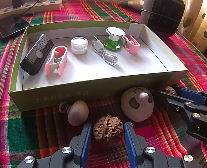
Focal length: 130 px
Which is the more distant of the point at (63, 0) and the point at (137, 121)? the point at (63, 0)
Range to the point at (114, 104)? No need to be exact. 0.15 m
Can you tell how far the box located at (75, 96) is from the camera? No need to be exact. 0.13 m
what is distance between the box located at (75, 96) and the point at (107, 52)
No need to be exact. 0.11 m
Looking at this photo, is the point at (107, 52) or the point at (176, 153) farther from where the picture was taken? the point at (107, 52)
